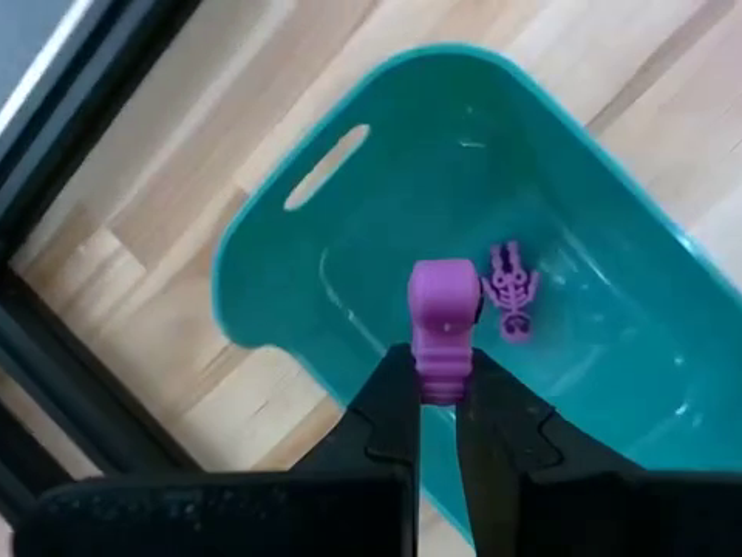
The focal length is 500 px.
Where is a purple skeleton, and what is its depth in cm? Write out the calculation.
Position in the image: (509, 287)
Opposite edges: (501, 335), (516, 242)
Apparent span = √((516 - 501)² + (335 - 242)²) = 94 px
True span ≈ 3.3 cm
Distance = focal length × true span / apparent span = 500 × 3.3 / 94 = 17.6 cm
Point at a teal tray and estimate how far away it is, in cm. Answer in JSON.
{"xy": [657, 361], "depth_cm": 17.3}
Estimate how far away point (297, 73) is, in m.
0.185
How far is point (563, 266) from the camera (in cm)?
17.5
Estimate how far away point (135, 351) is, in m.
0.213
